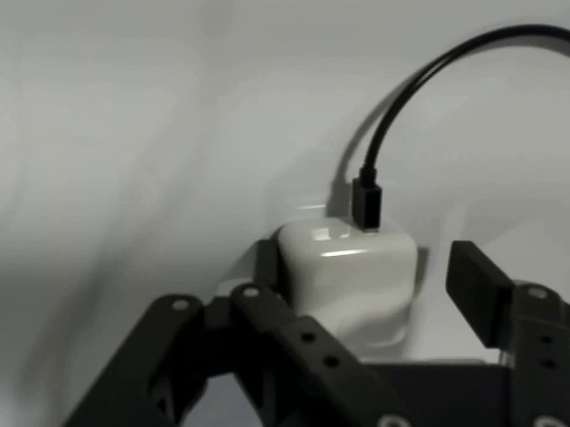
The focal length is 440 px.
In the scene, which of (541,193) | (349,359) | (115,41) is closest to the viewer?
(349,359)

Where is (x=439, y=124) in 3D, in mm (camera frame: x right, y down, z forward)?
(58, -33, 163)

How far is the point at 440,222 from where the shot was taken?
0.178 metres

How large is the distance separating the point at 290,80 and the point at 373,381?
101 mm

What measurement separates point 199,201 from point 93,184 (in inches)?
1.37

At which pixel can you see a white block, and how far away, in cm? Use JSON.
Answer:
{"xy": [347, 276], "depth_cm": 13.4}

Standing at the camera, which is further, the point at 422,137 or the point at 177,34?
the point at 422,137

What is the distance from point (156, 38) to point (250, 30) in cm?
2.9

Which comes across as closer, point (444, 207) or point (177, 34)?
point (177, 34)

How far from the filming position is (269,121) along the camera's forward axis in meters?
0.149

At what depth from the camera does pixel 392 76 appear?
5.99 inches

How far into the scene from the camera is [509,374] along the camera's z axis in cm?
8.7

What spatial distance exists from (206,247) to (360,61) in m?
0.085

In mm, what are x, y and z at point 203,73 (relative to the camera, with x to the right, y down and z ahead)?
(-26, -44, 139)

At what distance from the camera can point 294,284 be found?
13.6cm

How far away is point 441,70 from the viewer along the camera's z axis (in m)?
0.155

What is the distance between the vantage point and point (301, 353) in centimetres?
8.9

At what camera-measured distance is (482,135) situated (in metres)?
0.168
